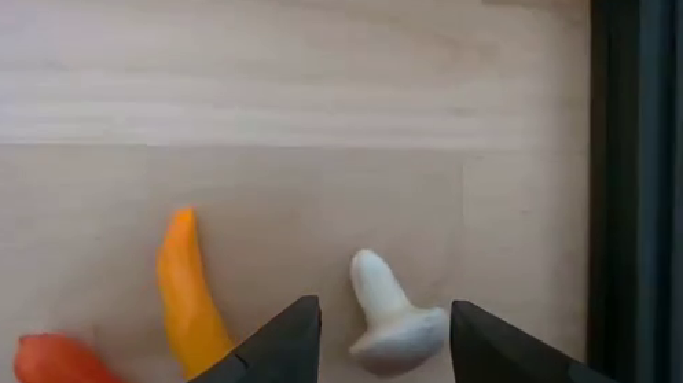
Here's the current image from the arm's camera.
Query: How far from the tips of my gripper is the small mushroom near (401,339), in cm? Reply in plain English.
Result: The separation between the fingertips and the small mushroom near (401,339) measures 1.0cm.
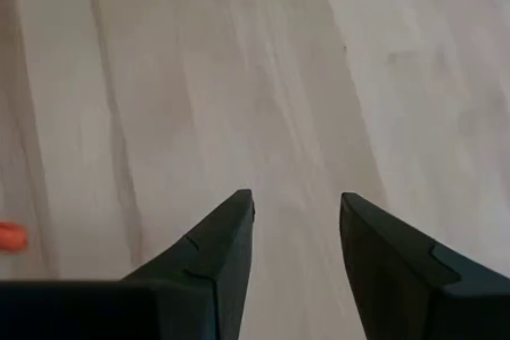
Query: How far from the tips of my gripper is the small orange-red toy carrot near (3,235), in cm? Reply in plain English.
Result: The separation between the fingertips and the small orange-red toy carrot near (3,235) measures 16.9cm.
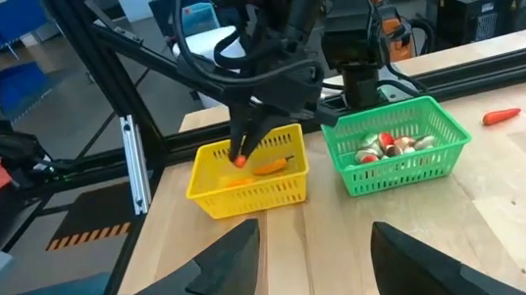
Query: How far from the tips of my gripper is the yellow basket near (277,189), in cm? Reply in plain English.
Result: The separation between the fingertips and the yellow basket near (277,189) measures 27.6cm.
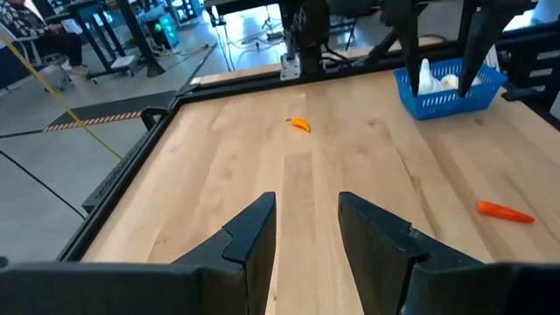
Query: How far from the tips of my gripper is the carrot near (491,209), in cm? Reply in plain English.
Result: The separation between the fingertips and the carrot near (491,209) measures 32.6cm.
